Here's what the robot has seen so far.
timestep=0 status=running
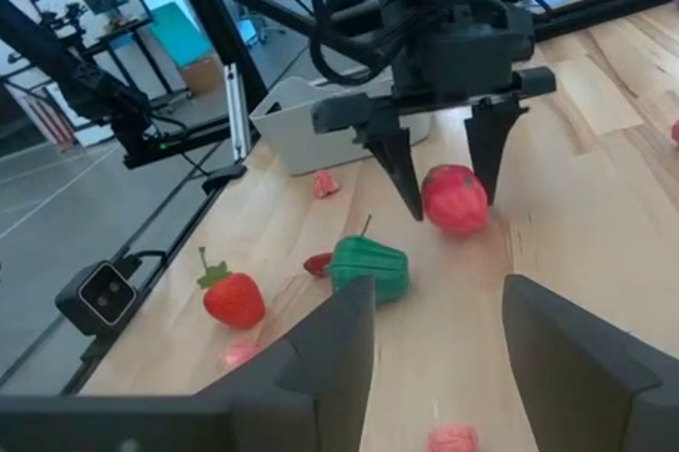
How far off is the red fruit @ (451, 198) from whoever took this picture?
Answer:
approximately 34 cm
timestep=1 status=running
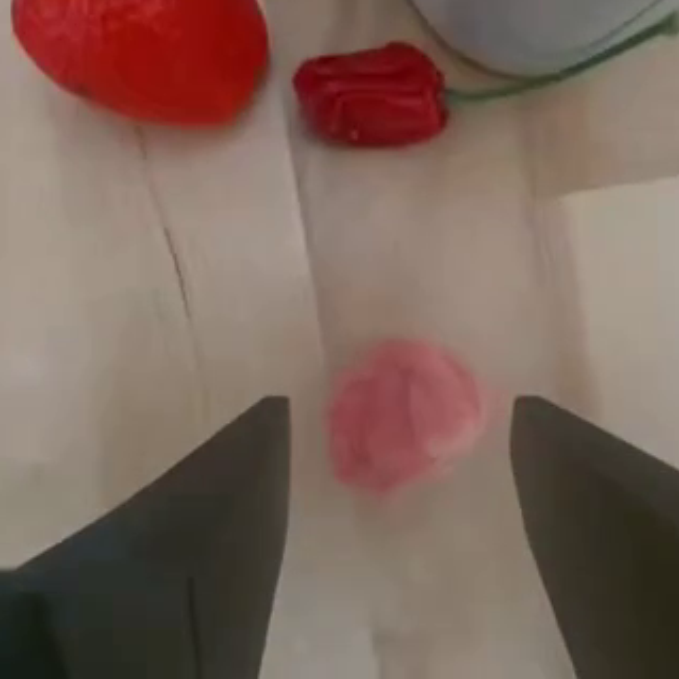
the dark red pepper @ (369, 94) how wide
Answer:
approximately 2 cm
